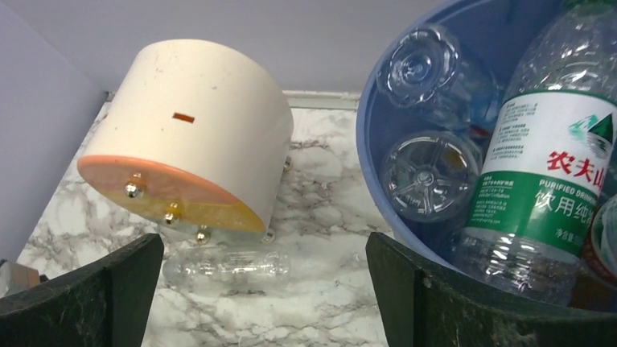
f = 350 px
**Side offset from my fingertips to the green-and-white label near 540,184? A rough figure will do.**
Right: 6 in

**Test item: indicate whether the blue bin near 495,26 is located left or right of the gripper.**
Right

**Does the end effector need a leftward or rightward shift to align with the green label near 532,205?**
Right

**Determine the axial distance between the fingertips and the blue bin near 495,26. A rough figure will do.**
Around 8 in

